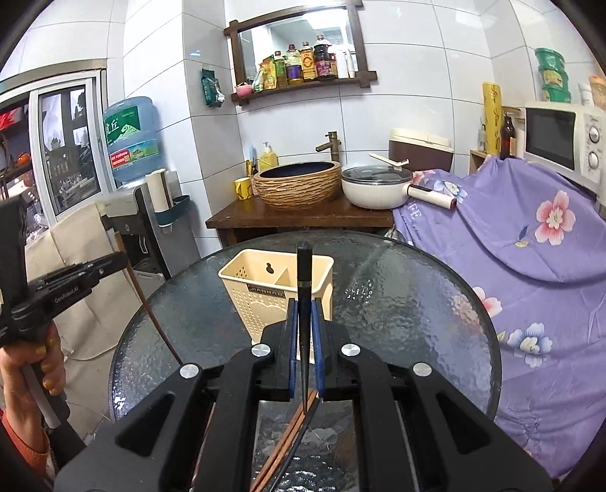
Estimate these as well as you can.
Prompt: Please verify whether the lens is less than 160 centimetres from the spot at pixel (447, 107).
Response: yes

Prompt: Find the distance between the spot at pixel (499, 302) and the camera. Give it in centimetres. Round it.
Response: I'd estimate 46 centimetres.

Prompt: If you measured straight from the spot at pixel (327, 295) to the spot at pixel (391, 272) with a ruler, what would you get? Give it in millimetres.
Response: It comes to 280 millimetres.

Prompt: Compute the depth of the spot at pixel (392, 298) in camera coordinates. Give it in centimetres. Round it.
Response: About 43 centimetres from the camera.

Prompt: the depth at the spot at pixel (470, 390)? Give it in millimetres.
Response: Its depth is about 222 millimetres.

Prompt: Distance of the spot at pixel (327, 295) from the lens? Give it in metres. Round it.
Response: The spot at pixel (327, 295) sits about 0.29 metres away.

